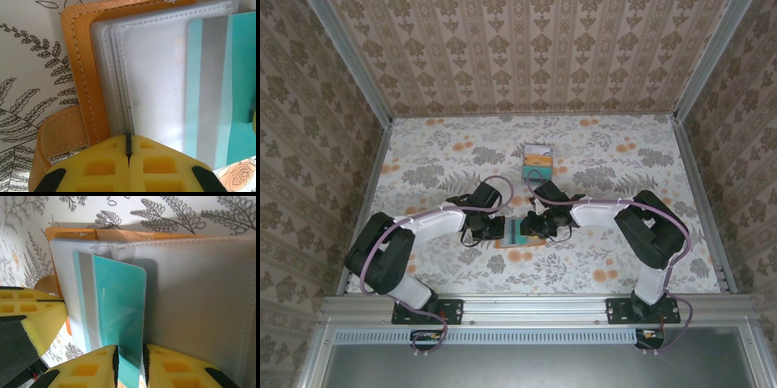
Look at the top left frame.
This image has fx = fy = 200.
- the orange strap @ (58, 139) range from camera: 3.5 inches
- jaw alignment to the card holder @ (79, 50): Left by 0.8 inches; up by 1.8 inches
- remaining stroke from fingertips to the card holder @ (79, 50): 0.2 inches
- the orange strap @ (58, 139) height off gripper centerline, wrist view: Up by 0.2 inches
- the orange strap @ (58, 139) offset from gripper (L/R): Left by 1.2 inches
